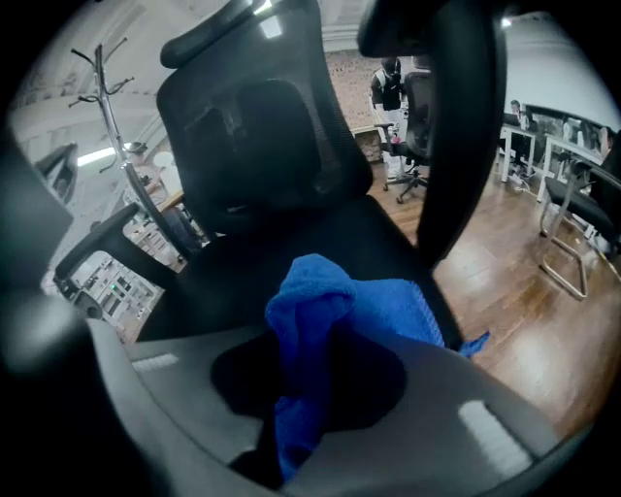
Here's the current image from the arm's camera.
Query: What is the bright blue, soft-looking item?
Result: A cloth
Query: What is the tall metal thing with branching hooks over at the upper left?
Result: A coat rack
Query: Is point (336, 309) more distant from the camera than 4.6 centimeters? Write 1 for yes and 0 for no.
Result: 1
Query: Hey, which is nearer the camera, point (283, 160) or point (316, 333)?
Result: point (316, 333)
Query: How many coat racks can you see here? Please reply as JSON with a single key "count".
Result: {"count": 1}
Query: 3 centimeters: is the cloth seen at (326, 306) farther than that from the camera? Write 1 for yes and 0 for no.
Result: 1
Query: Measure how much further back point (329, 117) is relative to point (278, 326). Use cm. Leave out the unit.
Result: 14
